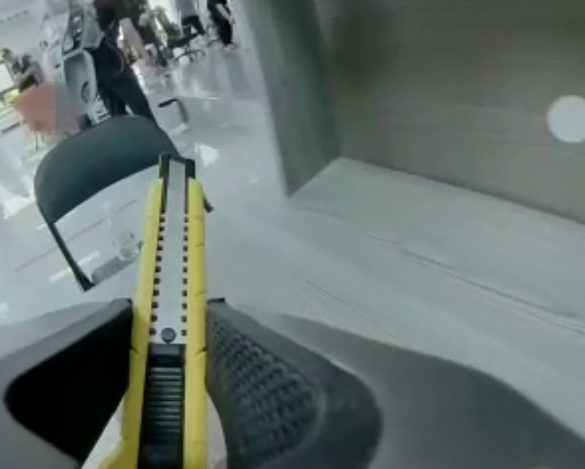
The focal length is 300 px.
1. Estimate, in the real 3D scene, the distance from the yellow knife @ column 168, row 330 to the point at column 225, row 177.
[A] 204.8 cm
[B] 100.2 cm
A
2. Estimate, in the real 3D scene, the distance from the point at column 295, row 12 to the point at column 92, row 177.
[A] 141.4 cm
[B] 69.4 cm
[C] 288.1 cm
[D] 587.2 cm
B
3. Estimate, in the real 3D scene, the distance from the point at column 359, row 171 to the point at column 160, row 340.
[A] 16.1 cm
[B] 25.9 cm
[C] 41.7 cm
C
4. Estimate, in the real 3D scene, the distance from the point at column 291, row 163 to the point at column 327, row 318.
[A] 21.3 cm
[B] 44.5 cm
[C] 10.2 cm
A
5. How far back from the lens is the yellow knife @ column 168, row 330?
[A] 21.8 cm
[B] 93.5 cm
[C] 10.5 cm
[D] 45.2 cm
C
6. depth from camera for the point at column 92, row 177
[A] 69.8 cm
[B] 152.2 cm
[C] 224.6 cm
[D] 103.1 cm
A
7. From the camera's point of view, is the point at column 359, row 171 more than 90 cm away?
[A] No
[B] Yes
A
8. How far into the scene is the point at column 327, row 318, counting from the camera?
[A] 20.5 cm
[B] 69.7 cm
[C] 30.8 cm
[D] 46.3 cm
C
